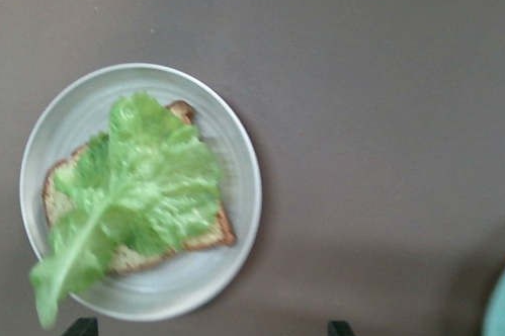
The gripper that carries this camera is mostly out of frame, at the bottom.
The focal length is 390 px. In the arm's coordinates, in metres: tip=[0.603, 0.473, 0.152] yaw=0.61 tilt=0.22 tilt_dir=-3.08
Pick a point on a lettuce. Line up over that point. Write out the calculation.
Lettuce: pixel (142, 185)
Spot straight below the gripper: (262, 260)
Gap right in the picture: about -0.079 m
Gap up in the picture: about 0.061 m
Picture right, in the arm's axes = (cos(yaw), sin(yaw)) = (cos(0.61), sin(0.61)) = (0.820, 0.573)
Picture up, in the arm's axes = (-sin(yaw), cos(yaw)) = (-0.573, 0.820)
Move = gap right * picture right + gap up * picture up = -0.079 * (0.820, 0.573) + 0.061 * (-0.573, 0.820) = (-0.100, 0.005) m
New position = tip + move = (0.603, 0.473) + (-0.100, 0.005) = (0.503, 0.478) m
Distance to move = sqrt((-0.100)^2 + 0.005^2) = 0.100 m
Lined up before the move (within 0.02 m)? 0.100 >= 0.02, so no
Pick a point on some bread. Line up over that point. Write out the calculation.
Bread: pixel (125, 261)
Spot straight below the gripper: (262, 260)
Gap right in the picture: about -0.104 m
Gap up in the picture: about 0.003 m
Picture right, in the arm's axes = (cos(yaw), sin(yaw)) = (cos(0.61), sin(0.61)) = (0.820, 0.573)
Picture up, in the arm's axes = (-sin(yaw), cos(yaw)) = (-0.573, 0.820)
Move = gap right * picture right + gap up * picture up = -0.104 * (0.820, 0.573) + 0.003 * (-0.573, 0.820) = (-0.087, -0.057) m
New position = tip + move = (0.603, 0.473) + (-0.087, -0.057) = (0.516, 0.416) m
Distance to move = sqrt((-0.087)^2 + (-0.057)^2) = 0.104 m
Lined up before the move (within 0.02 m)? 0.104 >= 0.02, so no
